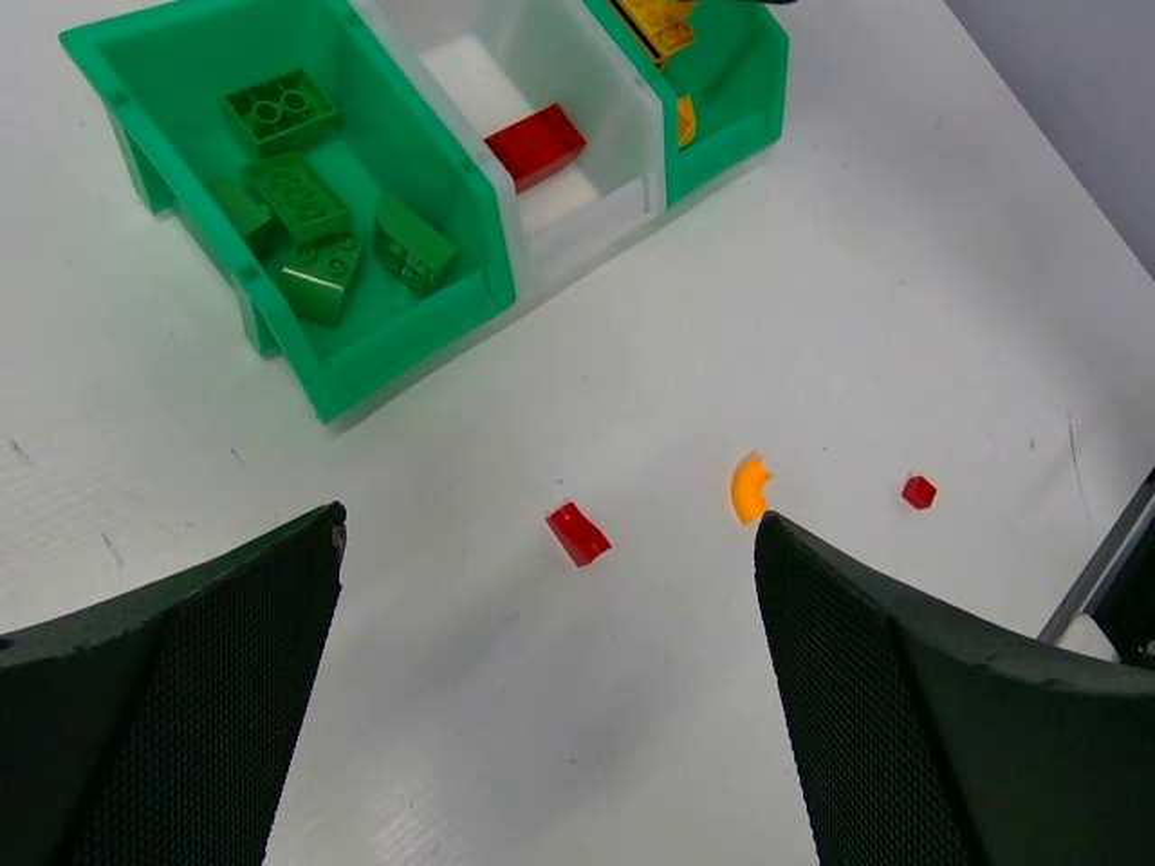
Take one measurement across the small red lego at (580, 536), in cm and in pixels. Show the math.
Physical size ≈ 3.2 cm
Opposite edges: (559, 508), (596, 557)
Size in the image = √((596 - 559)² + (557 - 508)²) = 61 px
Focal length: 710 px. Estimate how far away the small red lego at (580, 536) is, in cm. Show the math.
Depth = focal length × physical size / size in the image = 710 × 3.2 / 61 = 37.2 cm
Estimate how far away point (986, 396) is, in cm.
52.5
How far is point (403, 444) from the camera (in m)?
0.365
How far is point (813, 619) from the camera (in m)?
0.111
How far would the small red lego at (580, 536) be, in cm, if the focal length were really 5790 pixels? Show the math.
Depth = focal length × physical size / size in the image = 5790 × 3.2 / 61 = 303.7 cm
